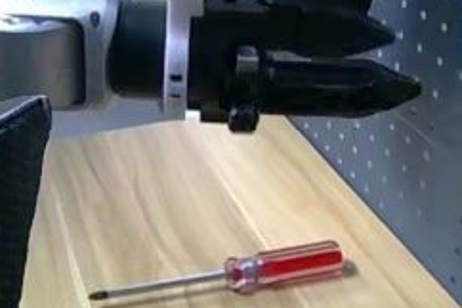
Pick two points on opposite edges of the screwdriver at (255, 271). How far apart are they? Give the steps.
Actual size ≈ 17.5 cm
Opposite edges: (100, 300), (343, 255)
Size in the image = √((343 - 100)² + (300 - 255)²) = 247 px
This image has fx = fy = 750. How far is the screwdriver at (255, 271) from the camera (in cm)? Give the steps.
Depth = focal length × actual size / size in the image = 750 × 17.5 / 247 = 53.1 cm
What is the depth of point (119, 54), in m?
0.332
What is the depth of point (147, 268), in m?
0.548
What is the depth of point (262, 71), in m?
0.336
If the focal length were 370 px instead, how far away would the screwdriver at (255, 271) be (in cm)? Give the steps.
Depth = focal length × actual size / size in the image = 370 × 17.5 / 247 = 26.2 cm
